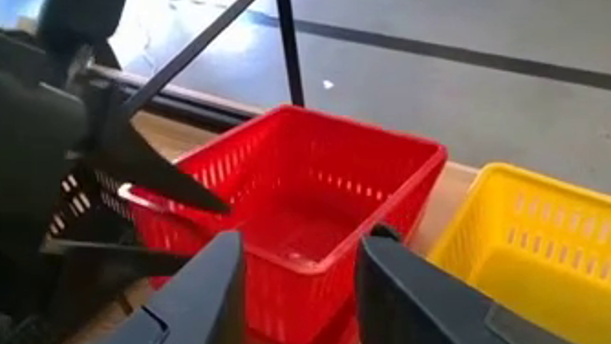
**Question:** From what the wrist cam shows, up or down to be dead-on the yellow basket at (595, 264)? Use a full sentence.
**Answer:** In the wrist camera image, pointing straight at the yellow basket at (595, 264) requires the gripper to move down.

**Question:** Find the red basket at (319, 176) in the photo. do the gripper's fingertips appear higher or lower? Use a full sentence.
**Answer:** In the photo, the gripper's fingertips appear lower than the red basket at (319, 176).

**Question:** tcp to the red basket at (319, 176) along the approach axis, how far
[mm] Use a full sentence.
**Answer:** Depth-wise, along the approach, the red basket at (319, 176) lies in front of the fingers by 310 mm.

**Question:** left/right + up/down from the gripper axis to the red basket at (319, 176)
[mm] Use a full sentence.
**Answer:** The alignment correction needed for the red basket at (319, 176) in the gripper's frame is 42 mm to the right and 113 mm down.

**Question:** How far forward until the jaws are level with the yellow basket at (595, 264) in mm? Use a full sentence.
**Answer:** The axial distance from the jaws to the yellow basket at (595, 264) is 188 mm.

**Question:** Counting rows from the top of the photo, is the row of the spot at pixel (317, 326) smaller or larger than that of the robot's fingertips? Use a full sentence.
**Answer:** The row number is larger for the spot at pixel (317, 326).

